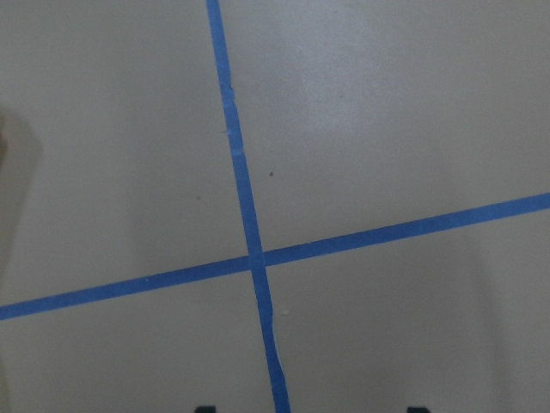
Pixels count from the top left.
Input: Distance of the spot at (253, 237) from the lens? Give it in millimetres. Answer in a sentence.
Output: It's roughly 275 millimeters from the lens.
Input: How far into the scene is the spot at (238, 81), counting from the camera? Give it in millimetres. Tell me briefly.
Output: Depth: 296 millimeters.
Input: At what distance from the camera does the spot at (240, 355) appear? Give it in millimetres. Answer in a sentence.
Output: The depth is 263 millimeters.
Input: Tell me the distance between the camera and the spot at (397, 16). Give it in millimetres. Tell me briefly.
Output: About 289 millimeters from the camera.
